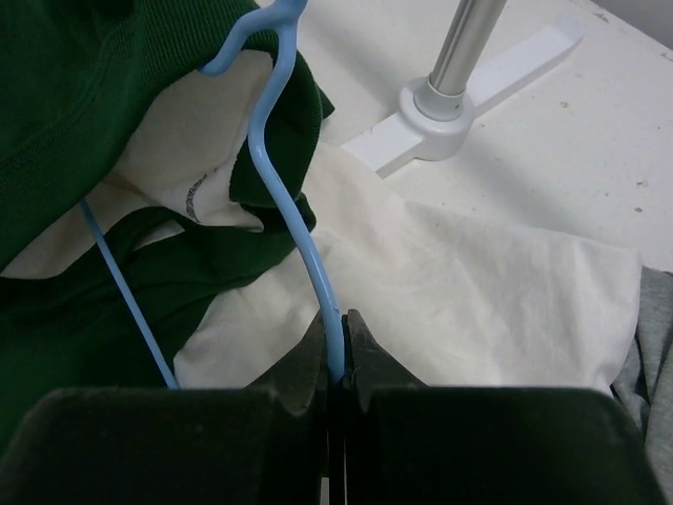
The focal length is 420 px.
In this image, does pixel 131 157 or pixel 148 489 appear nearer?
pixel 148 489

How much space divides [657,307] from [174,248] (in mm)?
257

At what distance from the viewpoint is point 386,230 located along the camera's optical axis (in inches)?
9.85

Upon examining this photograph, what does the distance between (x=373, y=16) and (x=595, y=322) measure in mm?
324

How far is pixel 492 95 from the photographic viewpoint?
0.32 metres

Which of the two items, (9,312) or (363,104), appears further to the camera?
(363,104)

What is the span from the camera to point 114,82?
0.11 meters

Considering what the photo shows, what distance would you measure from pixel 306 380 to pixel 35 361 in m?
0.14

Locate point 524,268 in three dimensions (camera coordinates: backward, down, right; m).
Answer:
(-0.213, 0.007, 0.094)

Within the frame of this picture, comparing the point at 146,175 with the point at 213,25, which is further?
the point at 146,175

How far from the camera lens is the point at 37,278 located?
178 mm

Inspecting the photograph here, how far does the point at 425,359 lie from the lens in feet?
0.66

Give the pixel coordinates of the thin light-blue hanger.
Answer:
(276, 180)

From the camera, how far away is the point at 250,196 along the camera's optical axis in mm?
153

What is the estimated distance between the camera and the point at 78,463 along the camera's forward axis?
0.100 feet

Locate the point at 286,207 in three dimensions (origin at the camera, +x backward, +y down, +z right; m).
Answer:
(-0.097, -0.011, -0.013)

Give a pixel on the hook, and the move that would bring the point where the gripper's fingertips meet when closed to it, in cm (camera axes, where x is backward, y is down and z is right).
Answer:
(334, 364), offset (4.6, 0.4, 0.0)

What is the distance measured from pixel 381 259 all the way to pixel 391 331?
0.05m

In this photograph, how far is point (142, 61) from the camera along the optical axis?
0.10m
